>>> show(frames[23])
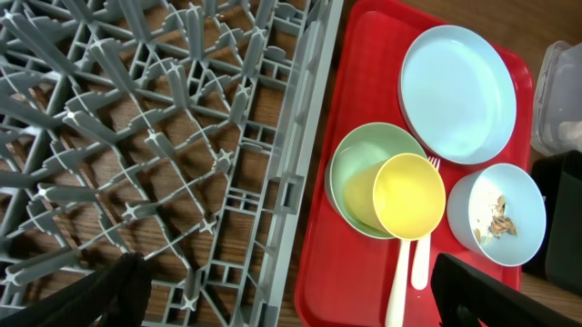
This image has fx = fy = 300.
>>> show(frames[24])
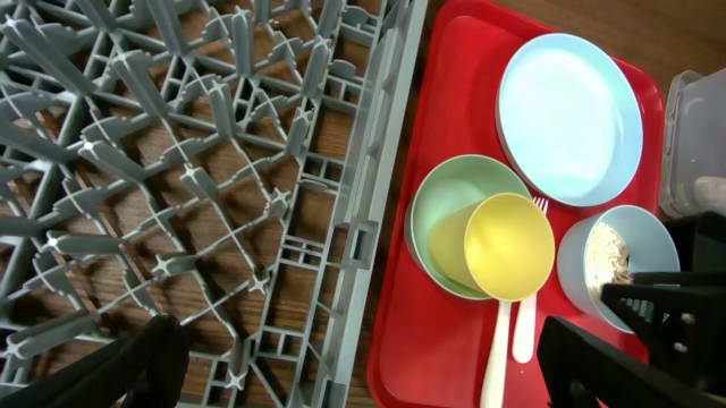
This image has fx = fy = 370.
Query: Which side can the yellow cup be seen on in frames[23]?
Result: Right.
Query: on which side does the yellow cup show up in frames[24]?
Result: Right.
